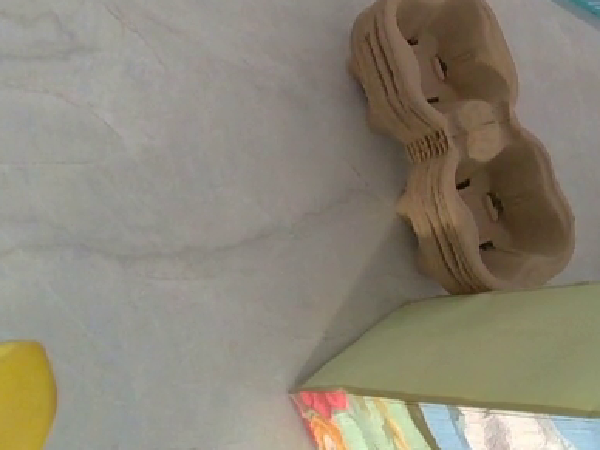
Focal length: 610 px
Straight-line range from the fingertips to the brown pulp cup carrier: 29.7 centimeters.
